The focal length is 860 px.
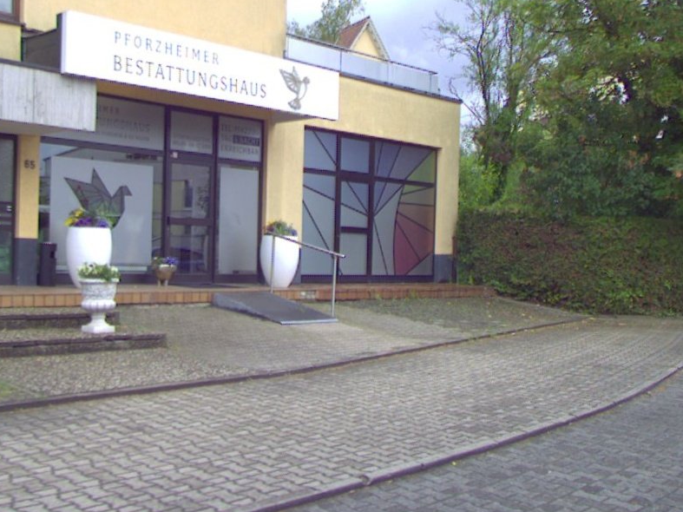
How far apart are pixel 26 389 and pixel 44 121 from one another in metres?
4.78

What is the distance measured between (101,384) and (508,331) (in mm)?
7826

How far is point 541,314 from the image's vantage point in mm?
16176

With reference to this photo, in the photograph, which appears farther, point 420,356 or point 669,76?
point 669,76

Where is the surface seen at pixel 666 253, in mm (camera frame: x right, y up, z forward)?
(6117, 40, 17635)

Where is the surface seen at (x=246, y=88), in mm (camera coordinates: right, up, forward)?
(-1461, 2458, 13046)

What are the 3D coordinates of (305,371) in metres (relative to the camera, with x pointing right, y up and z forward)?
(-0.39, -1.14, 8.87)

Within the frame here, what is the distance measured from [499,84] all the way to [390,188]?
33.6ft

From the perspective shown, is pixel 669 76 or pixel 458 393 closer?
pixel 458 393

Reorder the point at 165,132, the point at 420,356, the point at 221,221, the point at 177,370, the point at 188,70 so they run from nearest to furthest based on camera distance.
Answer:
the point at 177,370 < the point at 420,356 < the point at 188,70 < the point at 165,132 < the point at 221,221

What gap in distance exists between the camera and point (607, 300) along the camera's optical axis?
17.5 meters

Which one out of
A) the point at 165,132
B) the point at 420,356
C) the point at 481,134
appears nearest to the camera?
the point at 420,356

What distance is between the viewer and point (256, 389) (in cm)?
788

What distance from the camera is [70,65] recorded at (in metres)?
10.8

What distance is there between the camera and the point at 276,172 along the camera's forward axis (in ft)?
51.2

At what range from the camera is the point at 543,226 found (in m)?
18.1

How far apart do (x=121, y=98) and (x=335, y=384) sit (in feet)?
22.5

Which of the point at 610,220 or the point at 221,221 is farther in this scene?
the point at 610,220

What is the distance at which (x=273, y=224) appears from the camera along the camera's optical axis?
48.1ft

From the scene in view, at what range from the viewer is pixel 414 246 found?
1912 centimetres

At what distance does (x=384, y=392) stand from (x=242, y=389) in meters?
1.32

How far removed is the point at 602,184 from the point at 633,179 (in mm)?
1565

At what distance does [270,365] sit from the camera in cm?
884
